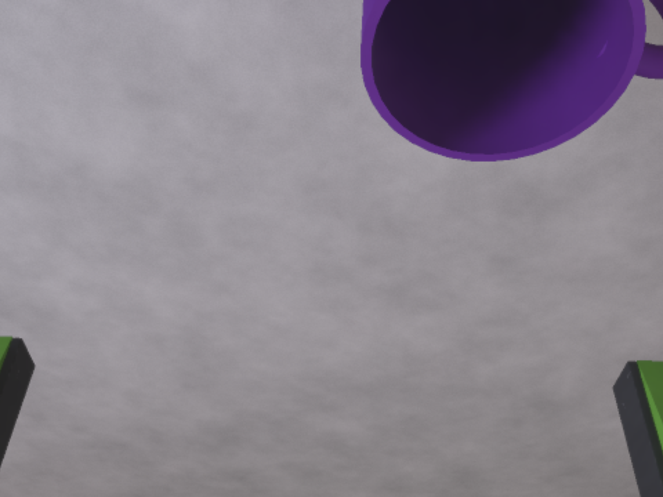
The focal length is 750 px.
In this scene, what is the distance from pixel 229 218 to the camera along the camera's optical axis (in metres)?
0.42

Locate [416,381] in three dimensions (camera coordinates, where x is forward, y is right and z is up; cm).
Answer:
(54.2, 6.2, -9.7)

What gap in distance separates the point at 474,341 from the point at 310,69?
0.24m

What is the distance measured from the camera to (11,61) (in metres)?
0.35

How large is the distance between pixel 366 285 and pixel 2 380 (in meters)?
0.35

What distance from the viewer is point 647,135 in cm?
36.0

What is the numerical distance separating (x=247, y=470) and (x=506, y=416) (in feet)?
0.79

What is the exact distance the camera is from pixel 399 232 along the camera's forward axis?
42.2 cm

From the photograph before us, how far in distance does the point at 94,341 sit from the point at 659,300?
1.229 ft

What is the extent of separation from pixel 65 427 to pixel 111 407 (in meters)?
0.06

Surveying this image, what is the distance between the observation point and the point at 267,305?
48.1 cm

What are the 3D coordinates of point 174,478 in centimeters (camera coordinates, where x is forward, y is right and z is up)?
(69.2, -14.5, -21.3)

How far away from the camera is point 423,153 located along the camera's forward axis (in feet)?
1.24

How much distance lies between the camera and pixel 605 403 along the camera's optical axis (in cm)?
55.1

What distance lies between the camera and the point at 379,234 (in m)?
0.42

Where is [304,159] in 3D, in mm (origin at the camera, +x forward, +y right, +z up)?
(384, -14, 46)

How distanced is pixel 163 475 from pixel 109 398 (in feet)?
0.46

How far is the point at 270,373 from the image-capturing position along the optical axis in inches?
21.41
